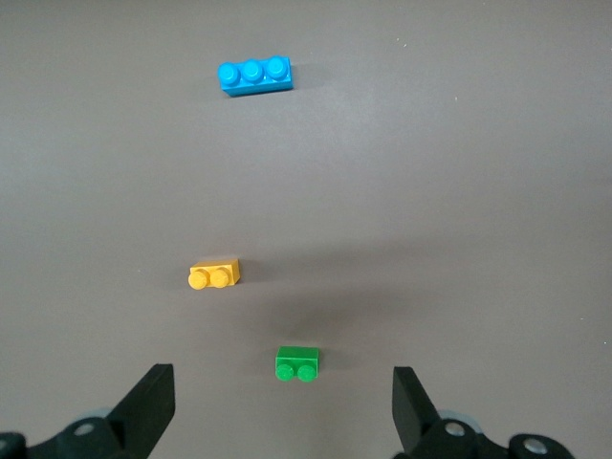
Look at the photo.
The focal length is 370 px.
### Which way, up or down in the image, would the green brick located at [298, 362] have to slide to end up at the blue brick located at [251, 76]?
Up

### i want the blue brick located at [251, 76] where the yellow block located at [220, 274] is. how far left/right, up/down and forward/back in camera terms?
Left 5.1 centimeters; down 26.0 centimeters; forward 4.5 centimeters

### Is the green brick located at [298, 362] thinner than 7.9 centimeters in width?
Yes

